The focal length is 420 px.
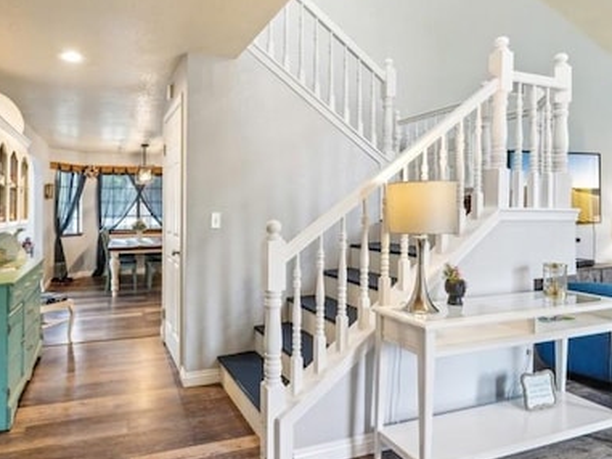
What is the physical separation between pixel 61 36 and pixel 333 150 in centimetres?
207

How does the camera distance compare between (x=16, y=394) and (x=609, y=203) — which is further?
(x=609, y=203)

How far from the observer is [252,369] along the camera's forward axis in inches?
109

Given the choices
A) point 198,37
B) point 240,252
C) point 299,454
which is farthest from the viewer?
point 240,252

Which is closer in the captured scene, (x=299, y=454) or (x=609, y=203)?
(x=299, y=454)

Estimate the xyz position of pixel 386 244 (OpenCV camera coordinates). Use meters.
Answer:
(0.39, 0.08, 2.25)

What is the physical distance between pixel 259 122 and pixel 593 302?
2257mm

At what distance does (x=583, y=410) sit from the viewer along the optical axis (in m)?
2.59

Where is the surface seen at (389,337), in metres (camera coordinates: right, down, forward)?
(0.38, 0.52, 2.13)

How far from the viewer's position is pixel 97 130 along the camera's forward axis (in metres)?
5.38

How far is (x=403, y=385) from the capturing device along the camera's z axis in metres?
2.34

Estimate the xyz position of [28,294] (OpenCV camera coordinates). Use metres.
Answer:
(-1.93, 0.45, 2.63)

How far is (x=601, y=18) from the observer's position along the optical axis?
19.6 ft

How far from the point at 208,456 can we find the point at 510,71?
9.05 feet

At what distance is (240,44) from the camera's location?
106 inches

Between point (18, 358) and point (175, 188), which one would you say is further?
point (175, 188)

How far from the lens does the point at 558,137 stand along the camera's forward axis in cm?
291

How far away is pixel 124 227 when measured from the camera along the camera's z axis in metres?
7.72

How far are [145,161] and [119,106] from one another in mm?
3365

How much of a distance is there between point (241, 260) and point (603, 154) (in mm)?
5656

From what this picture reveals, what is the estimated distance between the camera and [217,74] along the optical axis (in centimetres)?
290

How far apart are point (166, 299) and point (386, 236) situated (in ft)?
7.74

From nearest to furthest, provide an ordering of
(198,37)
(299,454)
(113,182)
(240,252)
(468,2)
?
1. (299,454)
2. (198,37)
3. (240,252)
4. (468,2)
5. (113,182)
